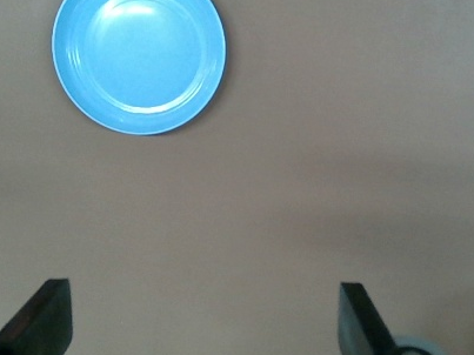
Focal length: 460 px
remaining stroke from the fingertips to the blue plate at (138, 32) - 391 mm
left/right shift for the blue plate at (138, 32) - left: 105 mm
Vertical direction from the gripper axis to the blue plate at (138, 32) in wrist view - up
